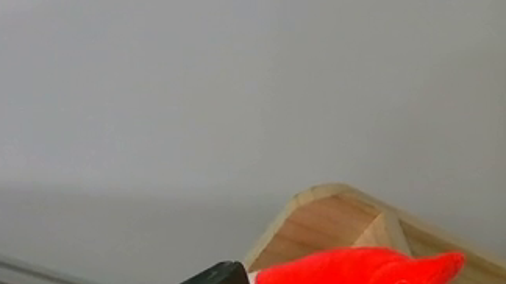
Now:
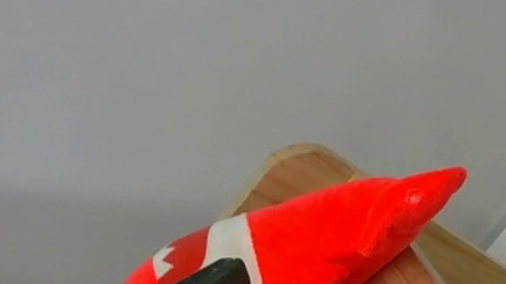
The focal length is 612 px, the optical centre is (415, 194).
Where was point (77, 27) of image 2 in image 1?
[134, 39]
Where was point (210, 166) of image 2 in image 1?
[271, 162]
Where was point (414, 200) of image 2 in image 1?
out of view
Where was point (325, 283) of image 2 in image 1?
out of view
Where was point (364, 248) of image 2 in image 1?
out of view
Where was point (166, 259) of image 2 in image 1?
out of view
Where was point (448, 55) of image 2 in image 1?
out of view
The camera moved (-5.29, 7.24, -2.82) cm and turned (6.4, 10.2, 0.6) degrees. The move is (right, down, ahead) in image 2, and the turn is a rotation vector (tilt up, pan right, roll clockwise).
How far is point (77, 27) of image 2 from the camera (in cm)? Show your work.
Match in image 1: (134, 39)
Lens distortion: small
Corrected for the turn = (134, 39) rotated by (-6.4, -10.2, -0.6) degrees = (-4, 102)
Disparity in x = -4 - 77 = -81 px
Pixels from centre = -4 - 415 = -419 px
Depth = (focal length × move right - pixels from centre × move ahead) / disparity = (612 × (-5.29) - (-419) × (-2.82)) / (-81) = (-3237.48 - 1181.58) / (-81) = -4419.06 / (-81) = 54.6 cm
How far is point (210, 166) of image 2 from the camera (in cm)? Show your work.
Match in image 1: (271, 162)
Lens distortion: small
Corrected for the turn = (271, 162) rotated by (-6.4, -10.2, -0.6) degrees = (149, 233)
Disparity in y = 233 - 166 = 67 px
Pixels from centre = 233 - 194 = 39 px
Depth = (focal length × move down - pixels from centre × move ahead) / disparity = (612 × 7.24 - 39 × (-2.82)) / 67 = (4430.88 - (-109.98)) / 67 = 4540.86 / 67 = 67.8 cm
